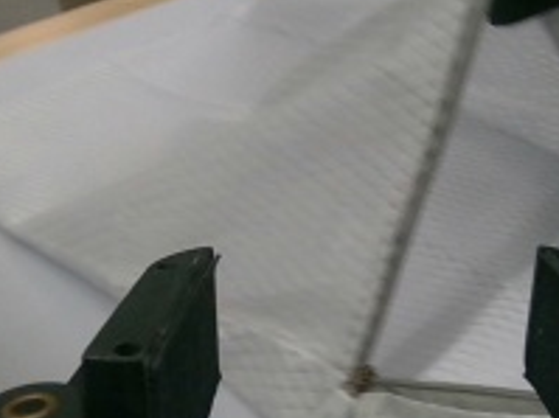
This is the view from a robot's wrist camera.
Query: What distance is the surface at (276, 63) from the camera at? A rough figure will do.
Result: Around 42 centimetres.
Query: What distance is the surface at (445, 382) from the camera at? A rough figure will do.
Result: Around 22 centimetres.
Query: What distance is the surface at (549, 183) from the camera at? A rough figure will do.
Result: Around 31 centimetres.
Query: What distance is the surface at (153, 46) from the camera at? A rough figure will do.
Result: Around 45 centimetres.
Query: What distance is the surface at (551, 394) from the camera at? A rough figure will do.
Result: Around 9 centimetres.
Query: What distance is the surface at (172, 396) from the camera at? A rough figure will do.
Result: Around 7 centimetres.
